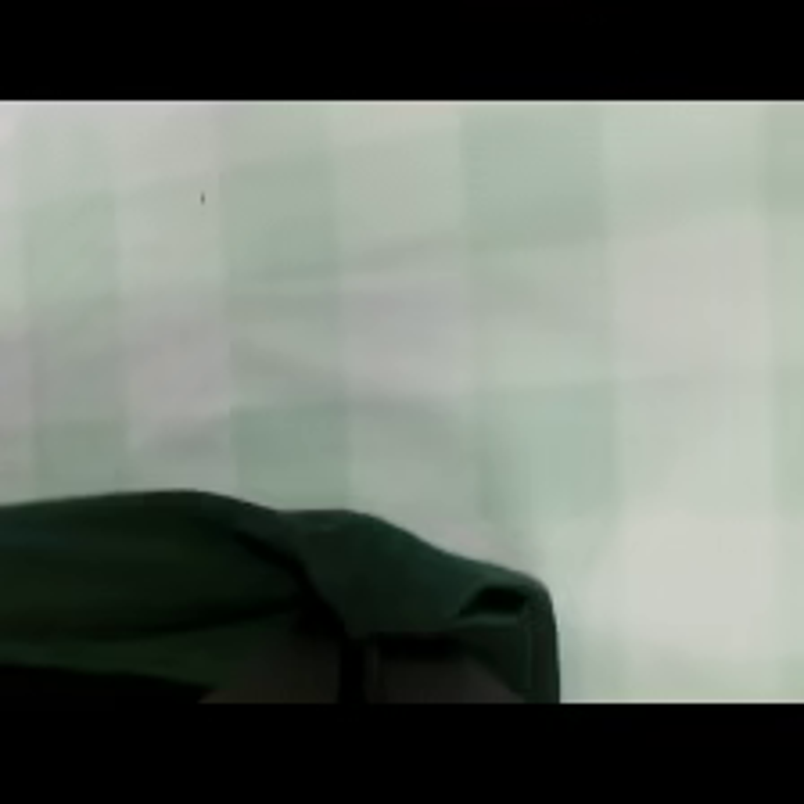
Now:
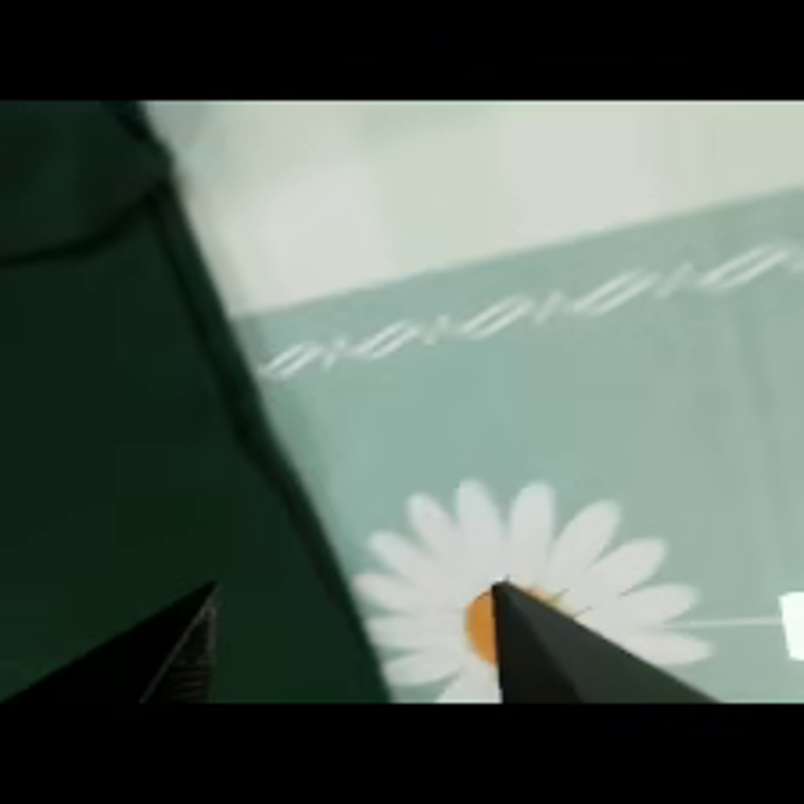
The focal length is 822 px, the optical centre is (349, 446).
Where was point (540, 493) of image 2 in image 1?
out of view
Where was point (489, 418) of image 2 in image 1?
out of view
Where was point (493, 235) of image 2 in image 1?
out of view
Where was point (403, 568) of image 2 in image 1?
out of view
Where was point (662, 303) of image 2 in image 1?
out of view
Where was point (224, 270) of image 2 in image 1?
out of view
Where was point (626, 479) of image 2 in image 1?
out of view
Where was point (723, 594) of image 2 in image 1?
out of view
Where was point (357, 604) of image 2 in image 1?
out of view
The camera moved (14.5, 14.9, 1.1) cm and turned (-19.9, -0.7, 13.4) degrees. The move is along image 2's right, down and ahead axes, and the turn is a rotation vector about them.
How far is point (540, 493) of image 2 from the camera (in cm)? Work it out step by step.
Match in image 1: out of view, so can't triangulate
Depth by eye: about 28.0 cm
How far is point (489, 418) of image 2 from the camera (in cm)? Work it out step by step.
Match in image 1: out of view, so can't triangulate
Depth by eye: about 27.5 cm
